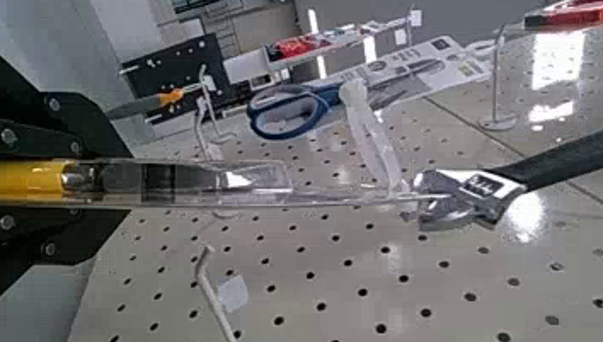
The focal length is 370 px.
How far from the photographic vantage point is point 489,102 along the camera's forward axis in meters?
0.42

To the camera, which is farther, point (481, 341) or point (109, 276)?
point (109, 276)

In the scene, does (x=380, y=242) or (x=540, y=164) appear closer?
(x=540, y=164)

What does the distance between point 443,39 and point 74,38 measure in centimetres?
349.8

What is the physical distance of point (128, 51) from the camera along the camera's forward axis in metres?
4.08

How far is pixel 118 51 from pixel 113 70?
1.419ft

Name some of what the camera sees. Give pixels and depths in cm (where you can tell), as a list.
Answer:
- clear packaging (266,182)
- yellow handle (28,181): 8.7 cm

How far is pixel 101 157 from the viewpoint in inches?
4.45

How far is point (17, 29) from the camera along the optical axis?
2.23 meters

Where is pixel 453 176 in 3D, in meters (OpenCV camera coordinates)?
(0.073, 0.003, 0.179)

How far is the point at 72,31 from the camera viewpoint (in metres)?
3.00

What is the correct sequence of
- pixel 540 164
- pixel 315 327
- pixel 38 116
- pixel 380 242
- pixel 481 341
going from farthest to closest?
pixel 380 242
pixel 315 327
pixel 481 341
pixel 540 164
pixel 38 116

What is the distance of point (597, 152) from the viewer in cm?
17.4

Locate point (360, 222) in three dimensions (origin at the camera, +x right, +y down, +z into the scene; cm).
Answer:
(4.7, 4.2, 30.1)

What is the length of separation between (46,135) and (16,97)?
1.2cm

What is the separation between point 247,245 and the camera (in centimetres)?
30.5

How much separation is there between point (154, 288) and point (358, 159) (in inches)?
8.92

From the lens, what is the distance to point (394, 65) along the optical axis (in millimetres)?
337
